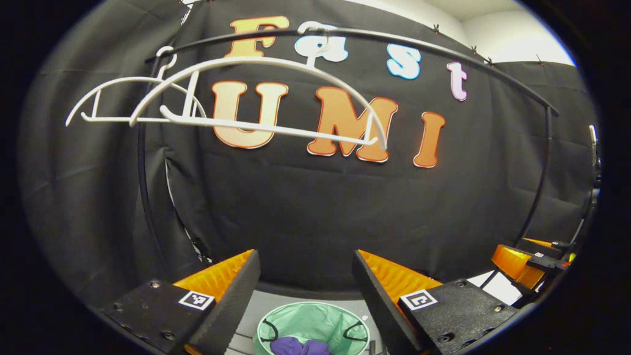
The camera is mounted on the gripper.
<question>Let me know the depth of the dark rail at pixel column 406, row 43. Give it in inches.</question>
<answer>7.1 inches</answer>
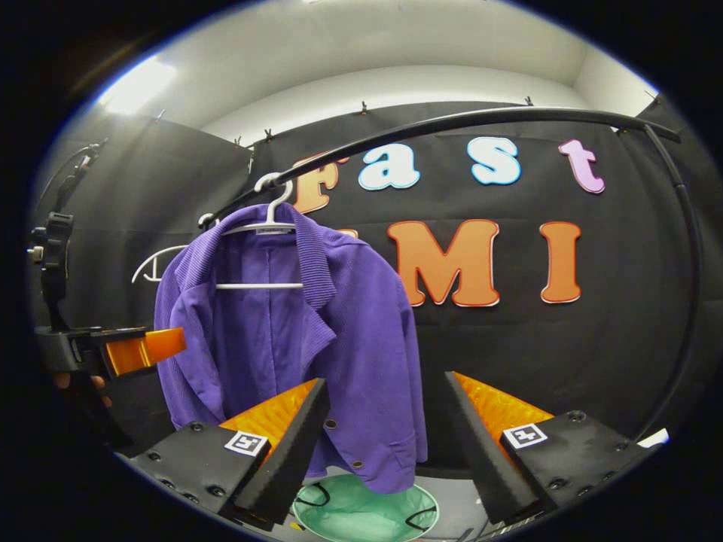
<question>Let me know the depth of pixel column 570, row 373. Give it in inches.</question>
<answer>21.0 inches</answer>
